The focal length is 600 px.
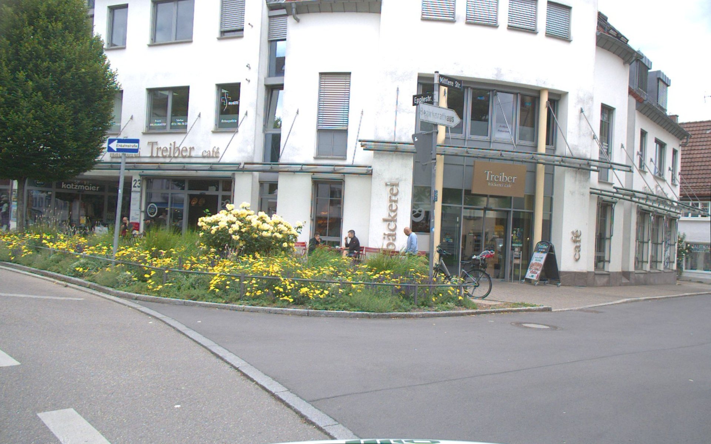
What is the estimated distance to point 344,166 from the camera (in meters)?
18.2

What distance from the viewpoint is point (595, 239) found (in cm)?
2157

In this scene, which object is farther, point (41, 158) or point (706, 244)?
point (706, 244)

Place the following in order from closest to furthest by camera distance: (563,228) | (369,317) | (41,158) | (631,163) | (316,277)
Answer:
(369,317) → (316,277) → (41,158) → (563,228) → (631,163)

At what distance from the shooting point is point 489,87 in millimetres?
19696

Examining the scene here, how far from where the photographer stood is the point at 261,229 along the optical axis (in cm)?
1263

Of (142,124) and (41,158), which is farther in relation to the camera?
(142,124)

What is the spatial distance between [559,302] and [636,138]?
12747mm

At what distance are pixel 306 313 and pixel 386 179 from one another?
10.2 metres

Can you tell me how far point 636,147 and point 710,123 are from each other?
1829 centimetres

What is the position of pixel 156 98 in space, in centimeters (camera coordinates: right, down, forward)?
(-848, -472, 2473)

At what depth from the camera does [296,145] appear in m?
20.0

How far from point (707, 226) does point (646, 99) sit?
1489 centimetres

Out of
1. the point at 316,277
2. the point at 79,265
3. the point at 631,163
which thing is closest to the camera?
the point at 316,277

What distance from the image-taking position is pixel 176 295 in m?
9.86

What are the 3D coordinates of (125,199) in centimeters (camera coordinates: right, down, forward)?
(-1057, -79, 2682)

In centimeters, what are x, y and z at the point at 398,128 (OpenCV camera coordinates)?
(118, -273, 1903)

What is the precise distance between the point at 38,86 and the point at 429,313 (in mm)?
13137

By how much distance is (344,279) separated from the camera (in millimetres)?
10060

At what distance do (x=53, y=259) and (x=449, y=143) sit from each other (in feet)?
39.5

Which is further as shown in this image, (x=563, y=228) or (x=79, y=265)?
(x=563, y=228)

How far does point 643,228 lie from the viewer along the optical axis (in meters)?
26.3

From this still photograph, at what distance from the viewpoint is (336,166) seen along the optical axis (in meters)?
18.2
